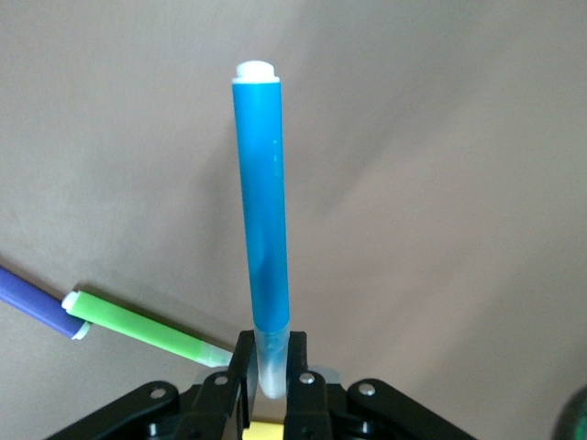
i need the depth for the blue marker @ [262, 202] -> Approximately 12 cm
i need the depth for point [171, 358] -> Approximately 27 cm
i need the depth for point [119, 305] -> Approximately 24 cm
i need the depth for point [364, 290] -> Approximately 29 cm
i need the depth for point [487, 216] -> Approximately 28 cm
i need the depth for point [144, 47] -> Approximately 19 cm
